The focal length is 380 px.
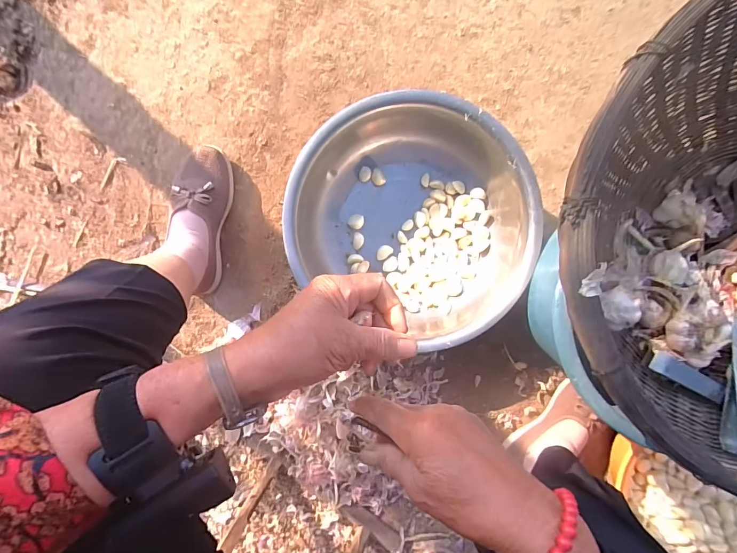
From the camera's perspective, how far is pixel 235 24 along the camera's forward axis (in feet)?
1.969

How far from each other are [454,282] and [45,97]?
2.390 feet

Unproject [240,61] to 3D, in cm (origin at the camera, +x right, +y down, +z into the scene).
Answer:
(-20.2, -34.0, 60.2)

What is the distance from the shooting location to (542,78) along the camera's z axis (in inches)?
25.02

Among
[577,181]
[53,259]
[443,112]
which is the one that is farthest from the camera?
[53,259]

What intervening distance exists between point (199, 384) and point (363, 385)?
17.83 inches

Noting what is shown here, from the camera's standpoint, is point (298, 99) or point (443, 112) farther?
point (298, 99)

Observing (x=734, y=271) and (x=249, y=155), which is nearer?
(x=734, y=271)

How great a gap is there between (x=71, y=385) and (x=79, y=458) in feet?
0.267

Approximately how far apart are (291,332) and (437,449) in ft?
0.398

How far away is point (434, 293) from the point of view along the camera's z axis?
63.5 cm

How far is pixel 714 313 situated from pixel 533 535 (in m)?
0.291

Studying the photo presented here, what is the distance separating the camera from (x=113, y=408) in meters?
0.208

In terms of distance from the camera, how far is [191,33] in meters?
0.598

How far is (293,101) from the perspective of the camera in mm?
612

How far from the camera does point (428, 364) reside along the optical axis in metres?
0.656

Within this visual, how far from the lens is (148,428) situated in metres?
0.213

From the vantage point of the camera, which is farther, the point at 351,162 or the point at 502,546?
the point at 351,162

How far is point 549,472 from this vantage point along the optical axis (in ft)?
1.549

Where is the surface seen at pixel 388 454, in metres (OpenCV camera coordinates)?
(0.014, 0.130, 0.277)

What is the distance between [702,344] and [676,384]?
0.157ft

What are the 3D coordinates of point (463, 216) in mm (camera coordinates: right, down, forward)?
(157, -98, 629)

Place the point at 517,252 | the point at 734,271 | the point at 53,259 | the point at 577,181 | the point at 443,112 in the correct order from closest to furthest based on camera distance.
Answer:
the point at 577,181
the point at 734,271
the point at 443,112
the point at 517,252
the point at 53,259
